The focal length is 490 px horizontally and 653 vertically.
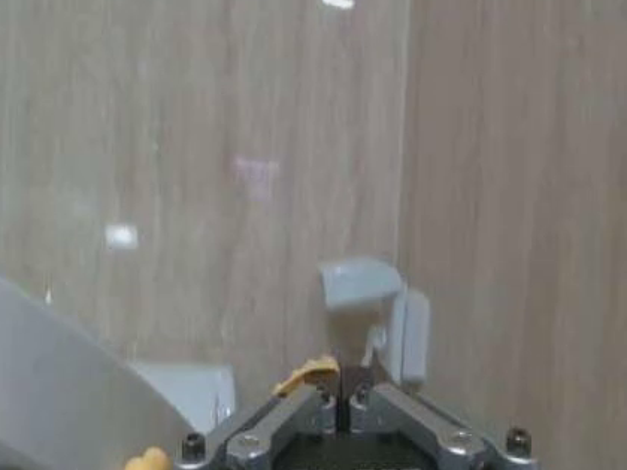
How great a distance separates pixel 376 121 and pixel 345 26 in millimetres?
120

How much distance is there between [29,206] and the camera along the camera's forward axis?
0.67 m

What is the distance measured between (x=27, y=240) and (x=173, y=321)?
0.22 metres

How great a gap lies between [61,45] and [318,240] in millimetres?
424

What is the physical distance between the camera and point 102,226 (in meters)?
0.69

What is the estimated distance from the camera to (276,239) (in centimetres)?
73.7

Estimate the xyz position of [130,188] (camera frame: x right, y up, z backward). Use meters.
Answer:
(-0.263, 0.050, -0.693)

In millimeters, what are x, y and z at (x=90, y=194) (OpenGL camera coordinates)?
(-316, 43, -681)

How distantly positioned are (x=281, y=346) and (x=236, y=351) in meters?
0.07

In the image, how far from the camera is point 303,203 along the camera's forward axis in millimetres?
741

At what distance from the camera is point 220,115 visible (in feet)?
2.33

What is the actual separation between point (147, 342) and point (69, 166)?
0.710 feet

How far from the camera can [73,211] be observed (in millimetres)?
678

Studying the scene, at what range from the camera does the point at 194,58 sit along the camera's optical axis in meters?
0.70

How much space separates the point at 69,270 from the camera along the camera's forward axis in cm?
68.1

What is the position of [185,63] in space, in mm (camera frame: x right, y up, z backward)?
(-184, 187, -696)

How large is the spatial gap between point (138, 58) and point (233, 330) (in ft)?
1.07

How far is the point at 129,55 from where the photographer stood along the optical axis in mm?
683
